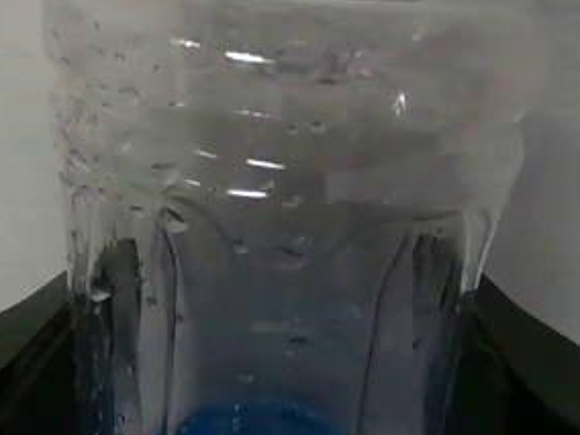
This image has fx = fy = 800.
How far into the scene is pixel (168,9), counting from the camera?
Estimated at 13.1 centimeters.

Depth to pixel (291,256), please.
Looks like 11.3 centimeters.

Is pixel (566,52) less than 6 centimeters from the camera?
No

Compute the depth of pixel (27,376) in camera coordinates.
Roughly 9.1 centimeters from the viewpoint.

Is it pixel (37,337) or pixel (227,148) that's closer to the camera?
pixel (37,337)

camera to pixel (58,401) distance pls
Estimated at 10.1 centimeters.

